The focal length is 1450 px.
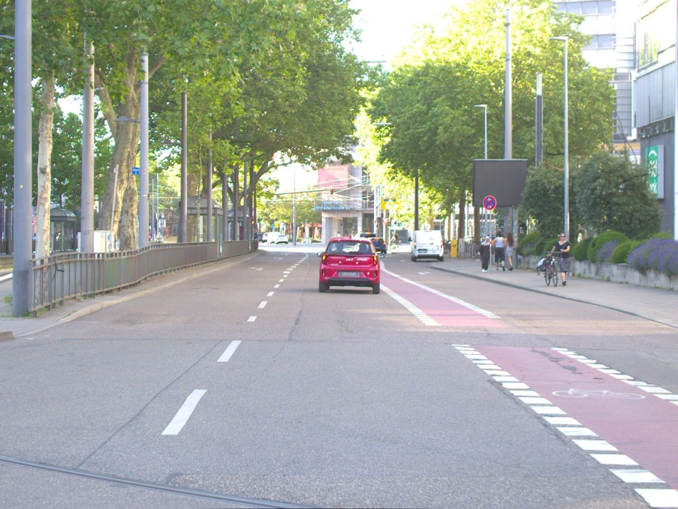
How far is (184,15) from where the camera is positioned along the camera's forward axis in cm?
2682

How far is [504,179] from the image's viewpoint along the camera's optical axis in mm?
65537

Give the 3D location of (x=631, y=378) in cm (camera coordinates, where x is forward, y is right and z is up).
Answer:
(1623, 325, -136)

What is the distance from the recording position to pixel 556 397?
13.9 meters

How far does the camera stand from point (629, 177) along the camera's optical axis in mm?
49611

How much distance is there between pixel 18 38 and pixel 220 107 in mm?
41424

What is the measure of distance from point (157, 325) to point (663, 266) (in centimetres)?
2055

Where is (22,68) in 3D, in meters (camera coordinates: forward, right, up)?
(29.02, -6.35, 3.70)

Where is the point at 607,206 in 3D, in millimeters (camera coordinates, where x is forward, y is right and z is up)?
(50201, 9236, 1648)

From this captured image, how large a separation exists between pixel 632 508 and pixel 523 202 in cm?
5771

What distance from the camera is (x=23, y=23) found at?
85.9ft

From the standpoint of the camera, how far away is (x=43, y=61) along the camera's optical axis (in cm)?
2481

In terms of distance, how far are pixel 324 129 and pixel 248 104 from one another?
46.0 ft

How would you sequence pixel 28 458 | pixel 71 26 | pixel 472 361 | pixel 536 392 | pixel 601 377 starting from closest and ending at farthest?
pixel 28 458
pixel 536 392
pixel 601 377
pixel 472 361
pixel 71 26

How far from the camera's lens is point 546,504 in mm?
8307

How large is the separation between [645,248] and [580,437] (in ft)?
113

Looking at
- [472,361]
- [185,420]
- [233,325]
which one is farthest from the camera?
[233,325]

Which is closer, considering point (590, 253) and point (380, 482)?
point (380, 482)

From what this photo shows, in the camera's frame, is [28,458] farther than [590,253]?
No

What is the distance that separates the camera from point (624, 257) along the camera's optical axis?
151 ft

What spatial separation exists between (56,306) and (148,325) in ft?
10.7

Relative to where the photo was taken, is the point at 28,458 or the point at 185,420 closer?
the point at 28,458

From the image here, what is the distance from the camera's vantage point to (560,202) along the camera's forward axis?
6086 cm
